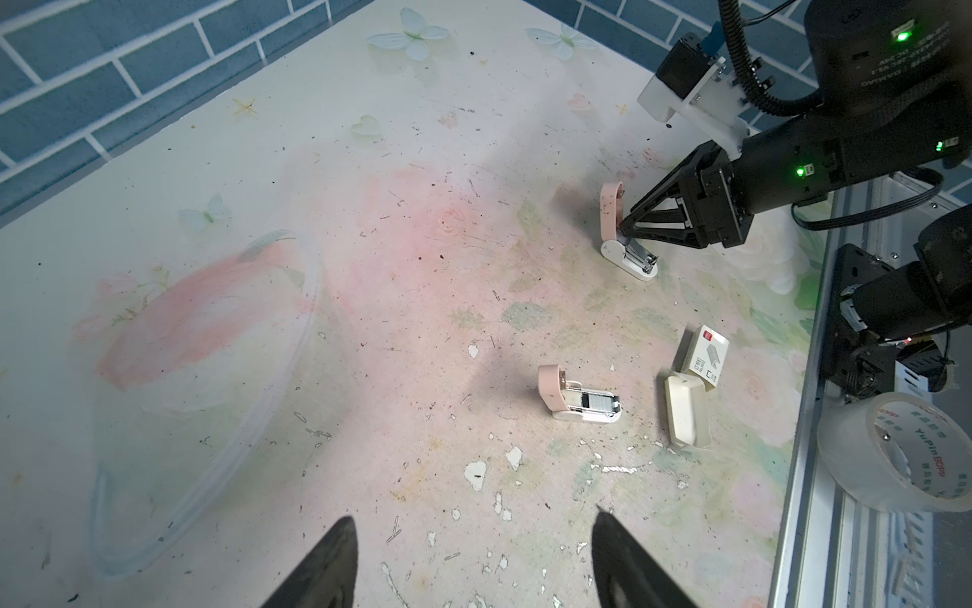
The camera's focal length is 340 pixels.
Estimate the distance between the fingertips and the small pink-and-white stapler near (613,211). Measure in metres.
Roughly 0.324 m.
